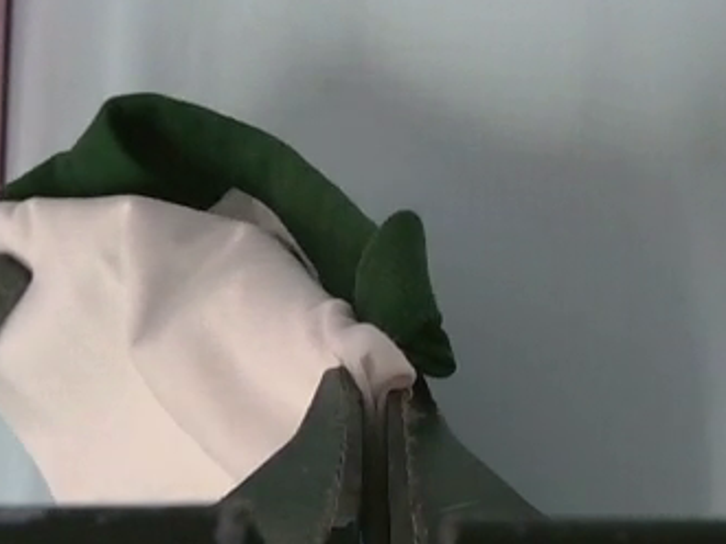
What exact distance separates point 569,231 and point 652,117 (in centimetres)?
4.2

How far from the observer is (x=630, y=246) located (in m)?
0.25

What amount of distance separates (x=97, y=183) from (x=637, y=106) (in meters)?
0.17

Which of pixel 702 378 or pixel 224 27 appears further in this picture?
pixel 224 27

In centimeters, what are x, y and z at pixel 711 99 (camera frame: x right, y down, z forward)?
(9.3, -4.6, 22.8)

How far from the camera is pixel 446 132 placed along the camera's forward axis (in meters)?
0.30

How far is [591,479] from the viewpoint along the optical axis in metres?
0.26

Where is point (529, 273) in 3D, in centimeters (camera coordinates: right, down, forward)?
(5.2, 0.1, 27.3)

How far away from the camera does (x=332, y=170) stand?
0.34 meters

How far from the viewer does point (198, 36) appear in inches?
16.24

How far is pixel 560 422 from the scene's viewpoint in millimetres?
266

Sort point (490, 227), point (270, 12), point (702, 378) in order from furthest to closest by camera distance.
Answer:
point (270, 12) > point (490, 227) > point (702, 378)

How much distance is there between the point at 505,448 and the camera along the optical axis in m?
0.28

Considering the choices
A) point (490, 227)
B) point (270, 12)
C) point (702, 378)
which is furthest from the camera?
point (270, 12)

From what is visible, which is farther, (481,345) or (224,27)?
(224,27)

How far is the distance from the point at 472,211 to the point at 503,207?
1.3 cm

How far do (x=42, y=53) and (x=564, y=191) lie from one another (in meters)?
0.40

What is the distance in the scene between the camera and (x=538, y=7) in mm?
268

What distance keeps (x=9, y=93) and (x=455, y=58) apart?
1.340 ft

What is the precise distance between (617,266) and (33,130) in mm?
435

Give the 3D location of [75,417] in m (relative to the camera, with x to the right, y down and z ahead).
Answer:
(-0.099, 0.050, 0.296)

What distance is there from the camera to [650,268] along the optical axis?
0.24 metres
